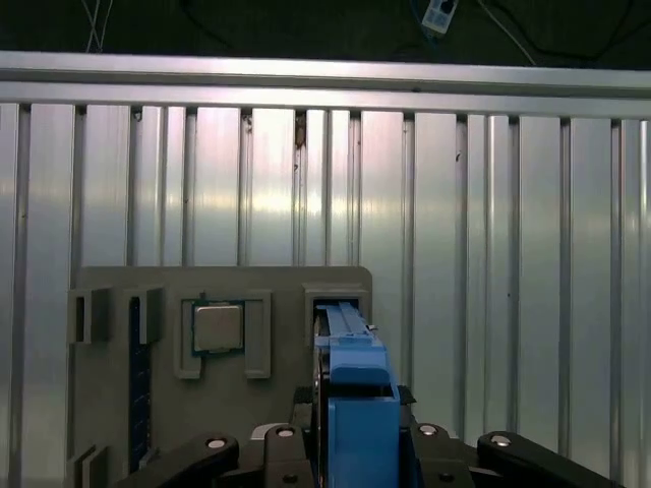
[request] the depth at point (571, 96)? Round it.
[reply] Approx. 12 in.
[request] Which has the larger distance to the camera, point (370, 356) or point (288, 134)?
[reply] Point (288, 134).
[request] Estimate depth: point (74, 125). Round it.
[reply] Approx. 11 in.
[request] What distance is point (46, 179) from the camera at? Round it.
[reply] Approx. 11 in.
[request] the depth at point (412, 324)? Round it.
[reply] Approx. 12 in.
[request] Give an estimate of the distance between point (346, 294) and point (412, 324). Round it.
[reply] Approx. 3 in.
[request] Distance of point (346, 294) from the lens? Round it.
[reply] Approx. 10 in.
